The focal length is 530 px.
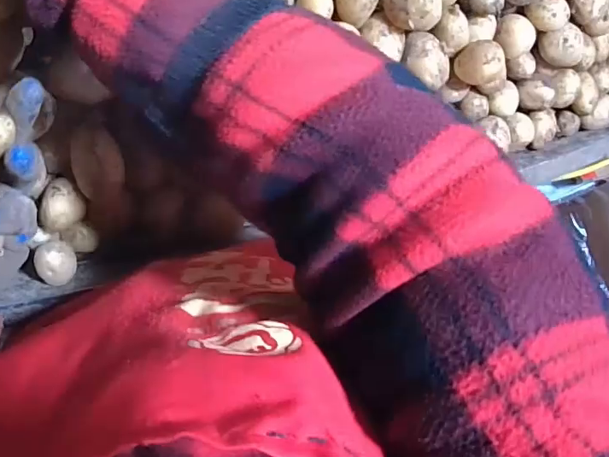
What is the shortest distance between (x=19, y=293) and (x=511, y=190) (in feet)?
1.359

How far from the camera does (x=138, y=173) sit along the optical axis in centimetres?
41.9

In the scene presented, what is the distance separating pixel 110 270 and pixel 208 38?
304 millimetres

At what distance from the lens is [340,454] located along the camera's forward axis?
15.4 centimetres

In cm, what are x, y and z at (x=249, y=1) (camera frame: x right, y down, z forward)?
(-2.3, -10.3, 22.3)

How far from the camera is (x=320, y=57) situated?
0.208m

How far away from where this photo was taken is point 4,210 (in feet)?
0.848

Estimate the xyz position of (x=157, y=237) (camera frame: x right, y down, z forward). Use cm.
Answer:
(-13.2, 1.0, 46.2)

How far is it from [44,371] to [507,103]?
0.483 m

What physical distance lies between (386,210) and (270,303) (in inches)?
3.32

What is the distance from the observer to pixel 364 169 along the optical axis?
19.3 cm

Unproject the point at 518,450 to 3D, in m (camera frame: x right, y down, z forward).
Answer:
(0.071, 0.072, 0.148)

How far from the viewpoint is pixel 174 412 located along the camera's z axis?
0.549 feet

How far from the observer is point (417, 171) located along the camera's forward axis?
18.8 cm

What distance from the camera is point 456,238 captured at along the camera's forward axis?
0.590 ft

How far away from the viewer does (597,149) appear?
0.573 metres
